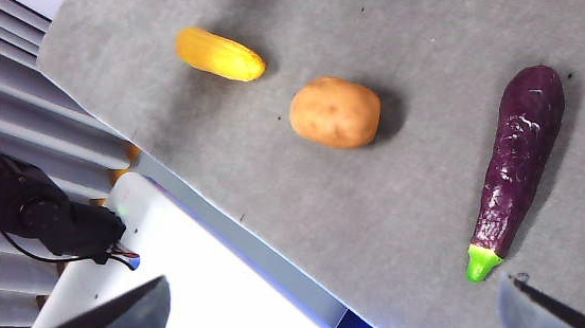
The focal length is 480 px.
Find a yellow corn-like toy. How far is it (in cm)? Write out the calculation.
Location: (211, 53)
Edge pixels: (213, 72), (226, 38)
Size in the image = sqrt((226 - 213)^2 + (72 - 38)^2) = 36 px
Actual size: about 3.9 cm
Depth = focal length * actual size / size in the image = 480 * 3.9 / 36 = 52.0 cm
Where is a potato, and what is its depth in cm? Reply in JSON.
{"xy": [334, 111], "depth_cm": 41.0}
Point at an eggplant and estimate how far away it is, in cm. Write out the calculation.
Location: (531, 104)
Edge pixels: (497, 263), (540, 66)
Size in the image = sqrt((540 - 497)^2 + (263 - 66)^2) = 202 px
Actual size: about 15.1 cm
Depth = focal length * actual size / size in the image = 480 * 15.1 / 202 = 35.9 cm
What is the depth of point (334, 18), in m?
0.502
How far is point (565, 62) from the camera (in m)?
0.381
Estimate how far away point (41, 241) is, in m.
0.486
